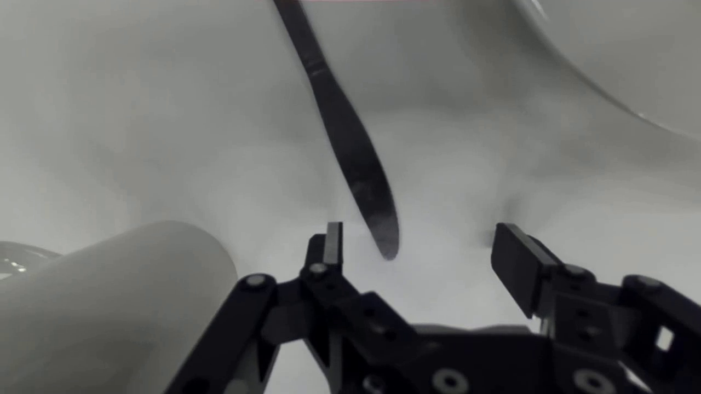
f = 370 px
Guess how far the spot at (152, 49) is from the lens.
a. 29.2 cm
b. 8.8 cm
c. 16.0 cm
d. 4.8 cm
c. 16.0 cm
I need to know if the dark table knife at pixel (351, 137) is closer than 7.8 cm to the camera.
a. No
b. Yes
a. No
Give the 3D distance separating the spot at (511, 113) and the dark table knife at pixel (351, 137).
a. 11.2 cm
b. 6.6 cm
b. 6.6 cm
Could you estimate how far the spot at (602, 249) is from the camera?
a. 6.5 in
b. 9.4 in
a. 6.5 in
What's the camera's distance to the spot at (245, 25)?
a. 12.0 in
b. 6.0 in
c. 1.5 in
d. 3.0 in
b. 6.0 in
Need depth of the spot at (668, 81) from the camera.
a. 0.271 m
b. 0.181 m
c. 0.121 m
c. 0.121 m
